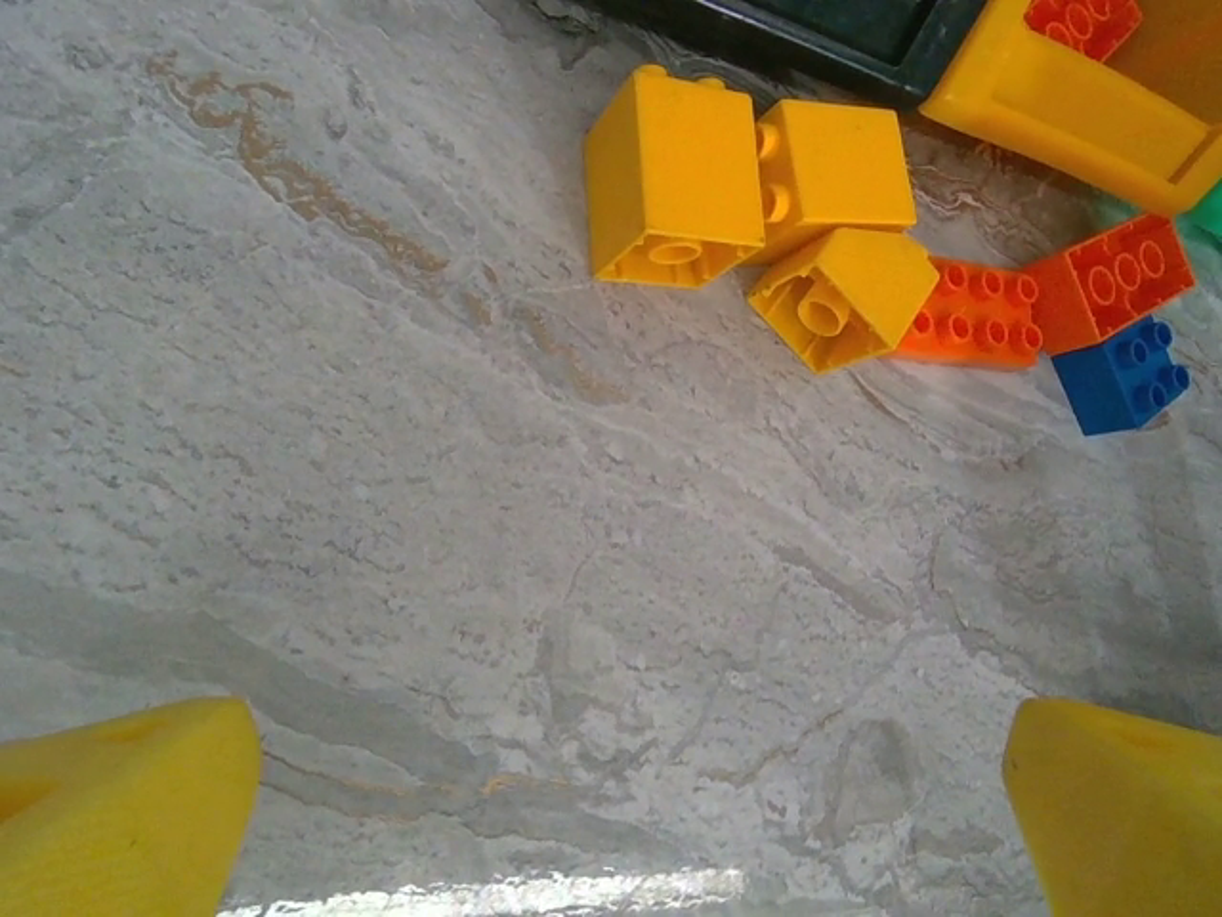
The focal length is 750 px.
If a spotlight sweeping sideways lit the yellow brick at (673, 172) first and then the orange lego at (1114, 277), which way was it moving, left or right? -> Right
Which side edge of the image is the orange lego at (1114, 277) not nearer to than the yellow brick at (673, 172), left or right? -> Left
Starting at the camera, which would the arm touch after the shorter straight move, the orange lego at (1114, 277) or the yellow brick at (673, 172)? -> The yellow brick
